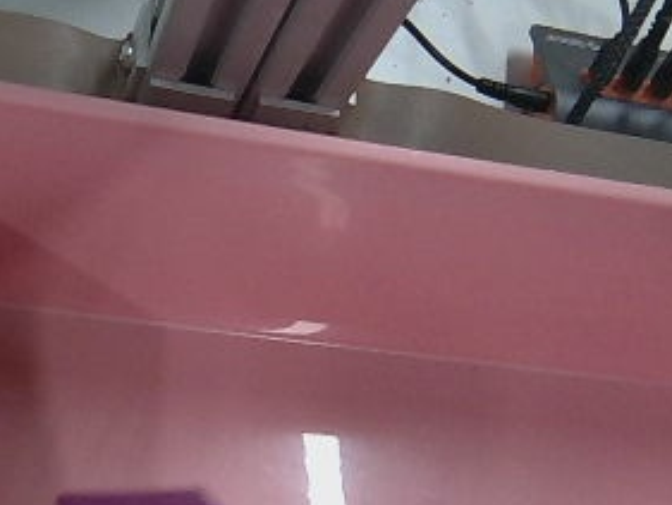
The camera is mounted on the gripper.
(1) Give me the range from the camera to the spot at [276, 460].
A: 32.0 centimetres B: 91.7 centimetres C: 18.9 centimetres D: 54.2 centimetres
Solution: A
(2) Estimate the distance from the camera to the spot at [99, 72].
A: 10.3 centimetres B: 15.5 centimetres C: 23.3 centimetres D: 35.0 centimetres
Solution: D
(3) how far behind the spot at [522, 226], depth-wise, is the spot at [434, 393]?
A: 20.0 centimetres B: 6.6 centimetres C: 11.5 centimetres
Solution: B
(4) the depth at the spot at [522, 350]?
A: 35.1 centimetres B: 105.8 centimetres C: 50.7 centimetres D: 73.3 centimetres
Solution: A
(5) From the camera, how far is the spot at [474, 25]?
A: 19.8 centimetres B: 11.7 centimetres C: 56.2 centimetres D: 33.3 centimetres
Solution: C
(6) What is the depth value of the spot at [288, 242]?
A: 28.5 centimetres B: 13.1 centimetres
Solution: A
